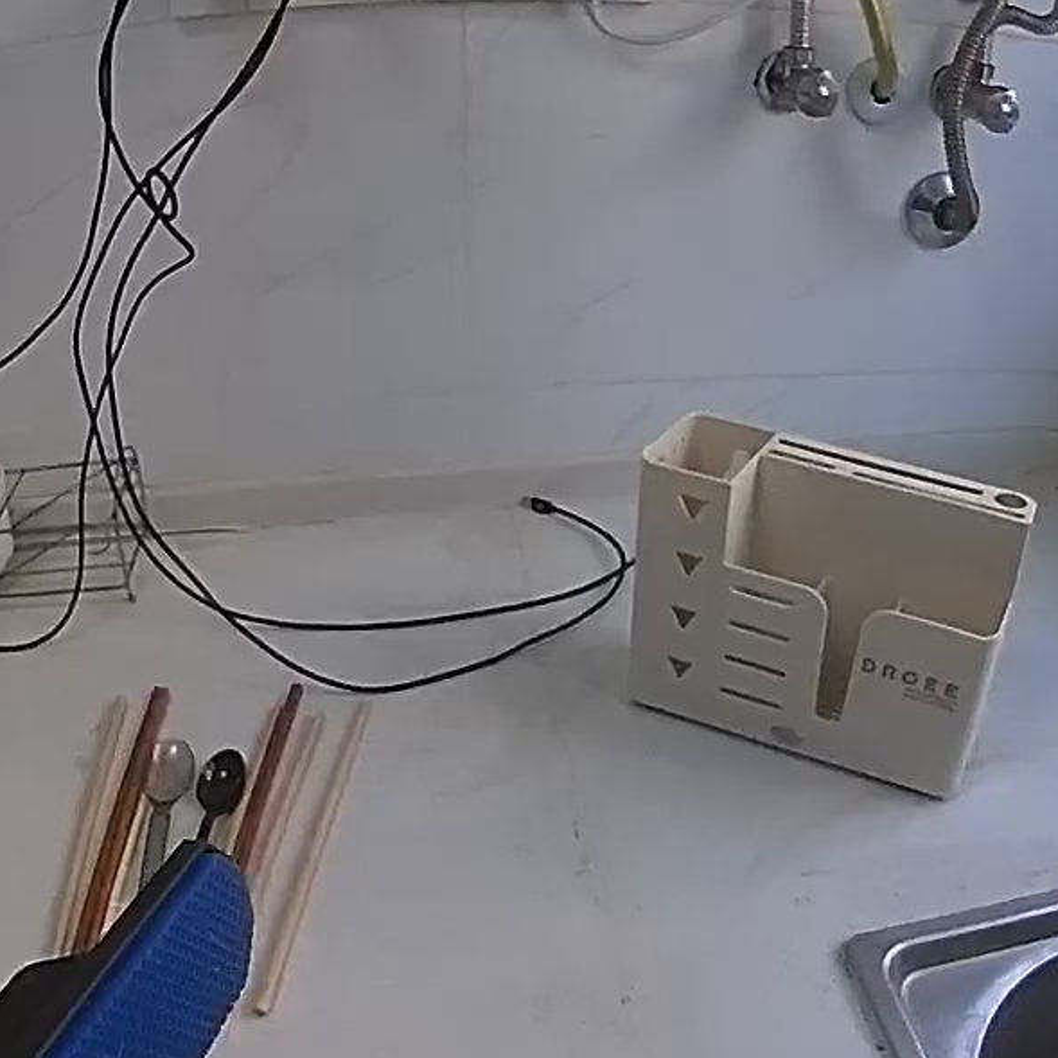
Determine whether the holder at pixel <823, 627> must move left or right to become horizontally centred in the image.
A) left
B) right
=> A
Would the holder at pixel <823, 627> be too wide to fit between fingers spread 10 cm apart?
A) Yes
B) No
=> A
